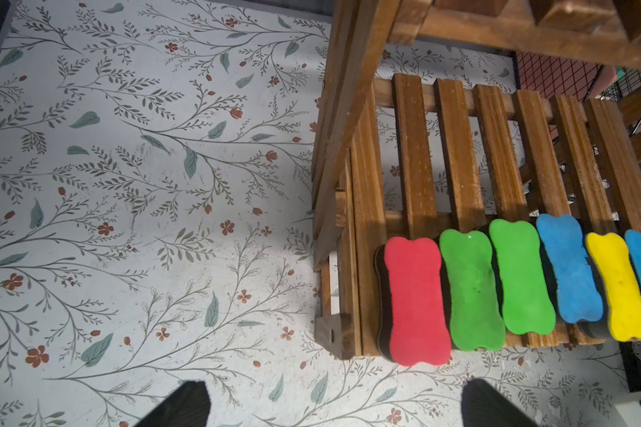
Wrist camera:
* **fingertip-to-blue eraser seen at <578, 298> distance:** 0.18 m.
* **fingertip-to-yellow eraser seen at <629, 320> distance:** 0.21 m.
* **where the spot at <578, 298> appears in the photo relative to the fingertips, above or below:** Above.
